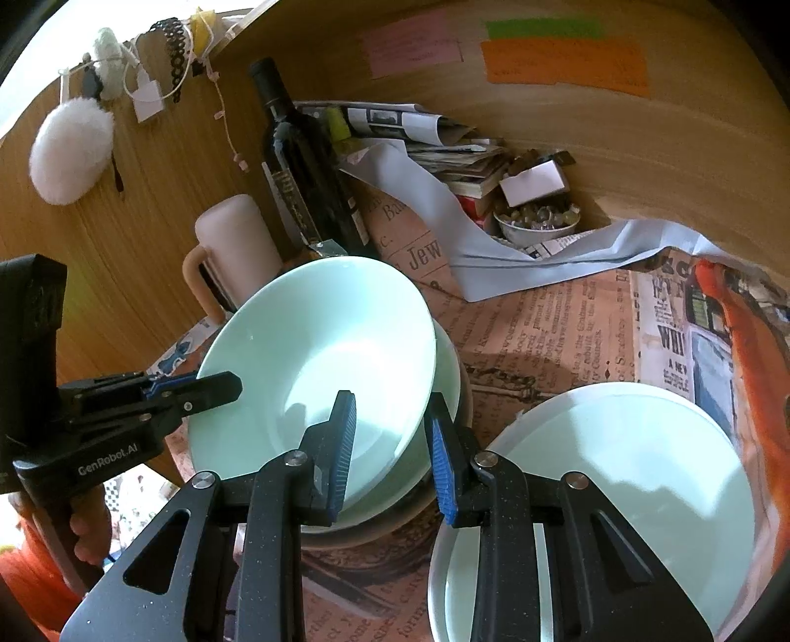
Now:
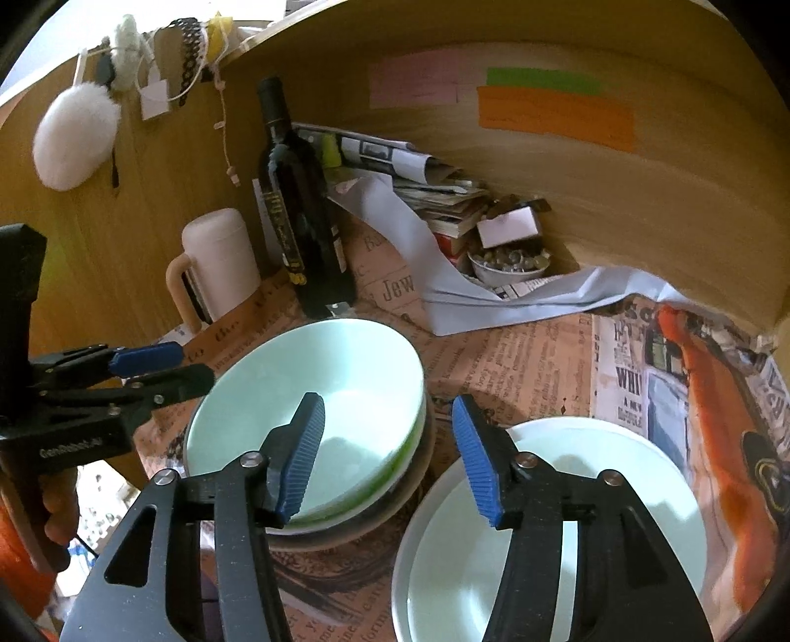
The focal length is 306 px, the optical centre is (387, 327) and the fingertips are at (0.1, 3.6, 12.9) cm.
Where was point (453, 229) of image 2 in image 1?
[476, 190]
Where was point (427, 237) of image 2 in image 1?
[449, 200]
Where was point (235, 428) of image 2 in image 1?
[268, 422]
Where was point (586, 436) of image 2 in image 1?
[629, 403]
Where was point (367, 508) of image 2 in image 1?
[403, 497]
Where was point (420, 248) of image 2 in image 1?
[443, 211]
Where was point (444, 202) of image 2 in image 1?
[462, 161]
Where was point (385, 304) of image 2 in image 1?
[413, 273]
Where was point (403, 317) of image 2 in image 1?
[432, 285]
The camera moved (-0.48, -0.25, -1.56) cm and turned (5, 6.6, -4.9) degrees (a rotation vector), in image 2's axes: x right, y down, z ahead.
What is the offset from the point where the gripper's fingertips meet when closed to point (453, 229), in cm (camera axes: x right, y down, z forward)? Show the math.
In image 1: (476, 190)
Lens distortion: too large to triangulate
Depth by eye ≈ 33.4 cm
Right of the camera ≈ 7.6 cm
Down from the camera ≈ -11.2 cm
From the fingertips = (right, down, depth) - fingertips = (7.6, -11.2, 33.4) - (0.1, 3.6, 12.9) = (7.5, -14.8, 20.5) cm
If I closed now, would that point be between the fingertips? no
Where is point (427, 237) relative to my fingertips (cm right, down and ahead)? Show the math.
In image 1: (449, 200)
Lens distortion: small
Without the rotation = (449, 200) rotated by (-5, -6.6, 4.9) degrees = (421, 236)
Parallax in x = 421 - 427 = -6 px, too small to triangulate
Depth by eye ≈ 33.5 cm
Right of the camera ≈ 4.5 cm
Down from the camera ≈ -10.2 cm
From the fingertips = (right, down, depth) - fingertips = (4.5, -10.2, 33.5) - (0.1, 3.6, 12.9) = (4.4, -13.8, 20.6) cm
If I closed now, would that point be between the fingertips? no
